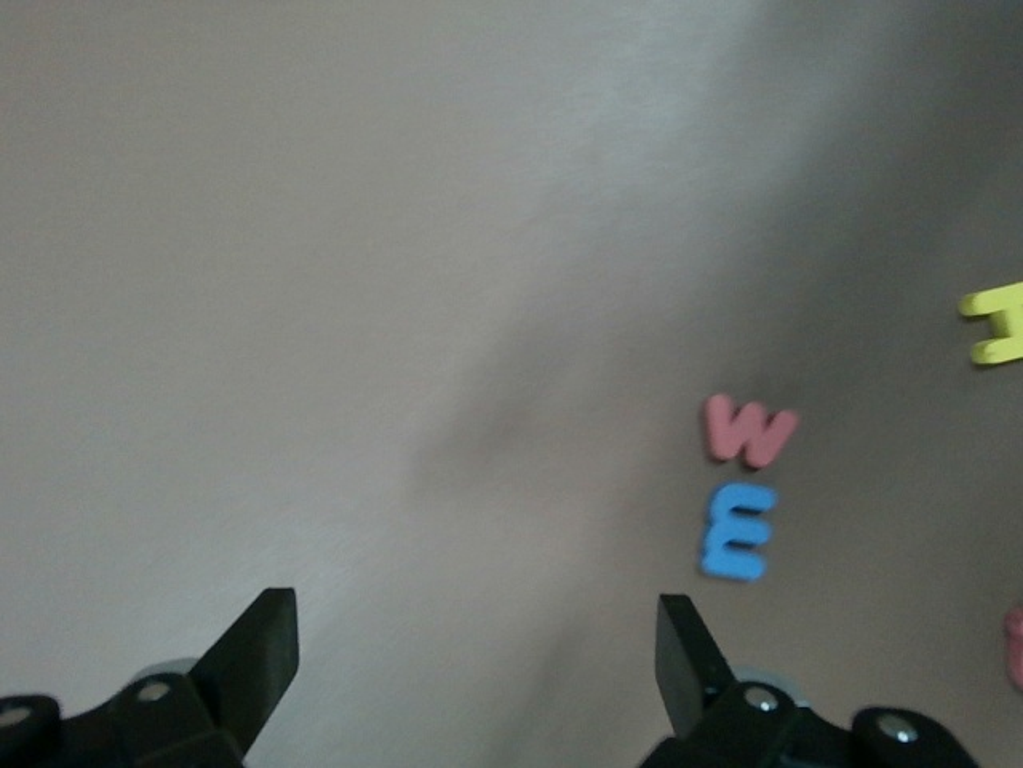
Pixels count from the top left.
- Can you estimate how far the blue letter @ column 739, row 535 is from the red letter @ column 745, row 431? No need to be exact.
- Around 4 cm
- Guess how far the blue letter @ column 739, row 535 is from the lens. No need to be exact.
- Around 25 cm
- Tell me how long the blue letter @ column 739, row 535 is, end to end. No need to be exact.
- Around 4 cm
